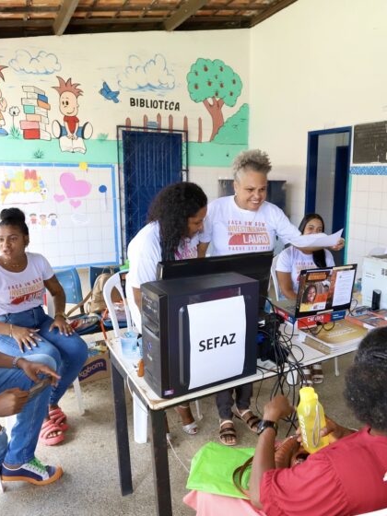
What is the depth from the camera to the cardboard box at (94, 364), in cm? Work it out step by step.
Opposite edges: (100, 345), (84, 383)
Real size across the line of sight ≈ 30.2 cm
Apparent size = √((100 − 84)² + (383 − 345)²) = 41 px
Focal length ≈ 410 px
Distance = focal length × real size ÷ apparent size = 410 × 30.2 ÷ 41 = 302.0 cm
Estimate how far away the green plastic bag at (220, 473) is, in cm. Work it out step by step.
Opposite edges: (190, 464), (249, 473)
Real size across the line of sight ≈ 18.6 cm
Apparent size = √((249 − 190)² + (473 − 464)²) = 60 px
Distance = focal length × real size ÷ apparent size = 410 × 18.6 ÷ 60 = 127.1 cm
